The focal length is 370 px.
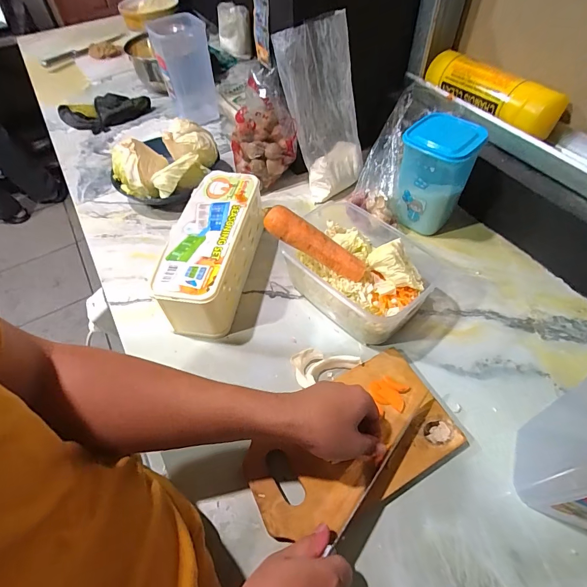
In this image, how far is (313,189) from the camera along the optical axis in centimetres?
66.1

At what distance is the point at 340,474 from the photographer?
0.390 meters

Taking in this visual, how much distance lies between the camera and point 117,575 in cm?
22.4

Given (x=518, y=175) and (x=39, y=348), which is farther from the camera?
(x=518, y=175)

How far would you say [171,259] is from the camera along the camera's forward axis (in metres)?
0.486

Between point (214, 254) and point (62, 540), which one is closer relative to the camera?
point (62, 540)

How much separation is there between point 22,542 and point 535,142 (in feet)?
2.291

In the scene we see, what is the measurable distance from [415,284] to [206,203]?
32.0cm

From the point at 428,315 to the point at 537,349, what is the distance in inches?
5.52

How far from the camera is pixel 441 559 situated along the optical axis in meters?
0.354

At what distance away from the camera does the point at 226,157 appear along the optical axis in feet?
2.595

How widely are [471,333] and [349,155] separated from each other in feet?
1.178

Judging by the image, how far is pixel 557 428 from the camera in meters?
0.393

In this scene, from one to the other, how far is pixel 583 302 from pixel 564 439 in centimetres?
23.0

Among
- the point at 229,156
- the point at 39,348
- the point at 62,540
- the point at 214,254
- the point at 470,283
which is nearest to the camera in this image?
the point at 62,540

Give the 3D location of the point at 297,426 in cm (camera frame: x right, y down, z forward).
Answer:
(0.3, 11.7, 32.5)

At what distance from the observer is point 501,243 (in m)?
0.597

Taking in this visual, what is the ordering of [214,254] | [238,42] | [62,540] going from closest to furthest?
[62,540] < [214,254] < [238,42]

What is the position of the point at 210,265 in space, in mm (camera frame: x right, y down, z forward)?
(-106, -36, 475)

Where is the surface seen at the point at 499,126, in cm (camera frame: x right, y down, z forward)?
(31.7, -25.7, 56.8)

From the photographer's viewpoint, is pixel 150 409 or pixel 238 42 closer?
pixel 150 409

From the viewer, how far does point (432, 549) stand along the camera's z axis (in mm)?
358

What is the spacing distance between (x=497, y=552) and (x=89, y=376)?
0.414 m
